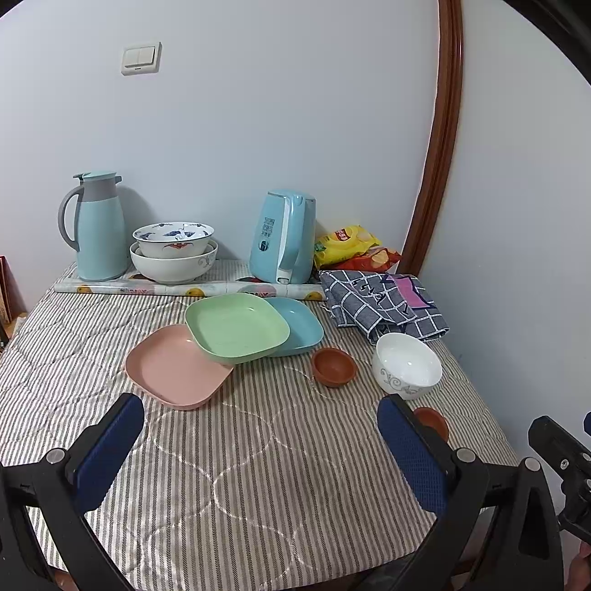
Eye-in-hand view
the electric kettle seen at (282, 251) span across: 0.132 metres
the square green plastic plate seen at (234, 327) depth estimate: 0.442 metres
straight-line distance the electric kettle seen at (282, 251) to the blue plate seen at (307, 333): 0.185 metres
